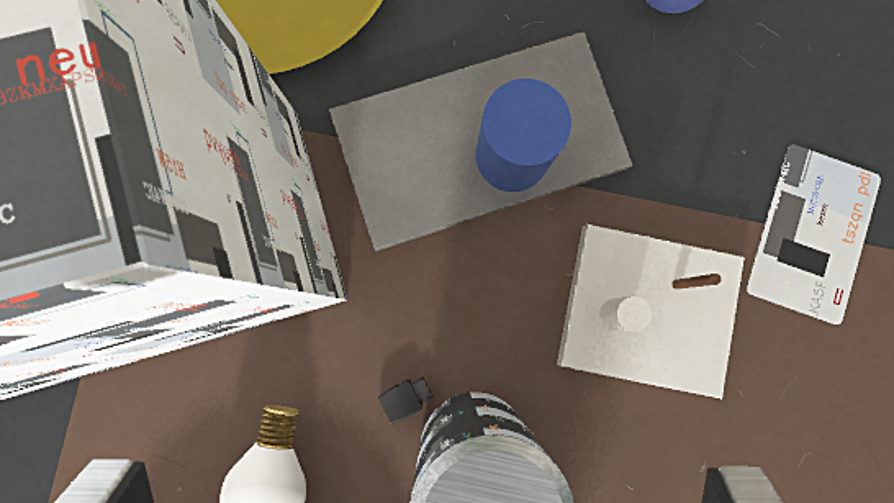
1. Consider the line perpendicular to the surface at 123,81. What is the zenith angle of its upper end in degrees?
approximately 90 degrees
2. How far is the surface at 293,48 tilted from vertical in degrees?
approximately 65 degrees
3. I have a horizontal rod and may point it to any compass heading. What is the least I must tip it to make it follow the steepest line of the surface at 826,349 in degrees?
approximately 0 degrees
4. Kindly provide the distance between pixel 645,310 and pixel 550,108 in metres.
approximately 0.100 m
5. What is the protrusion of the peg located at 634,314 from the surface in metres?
approximately 0.034 m
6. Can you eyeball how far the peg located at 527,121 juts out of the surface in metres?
approximately 0.062 m
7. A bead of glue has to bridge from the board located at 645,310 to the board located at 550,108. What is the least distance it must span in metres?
approximately 0.022 m
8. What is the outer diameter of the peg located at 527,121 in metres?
approximately 0.038 m
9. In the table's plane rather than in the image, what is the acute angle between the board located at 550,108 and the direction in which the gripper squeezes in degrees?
approximately 19 degrees
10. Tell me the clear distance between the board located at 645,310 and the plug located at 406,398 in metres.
approximately 0.065 m
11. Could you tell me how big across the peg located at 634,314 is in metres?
approximately 0.016 m
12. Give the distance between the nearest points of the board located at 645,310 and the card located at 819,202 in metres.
approximately 0.009 m
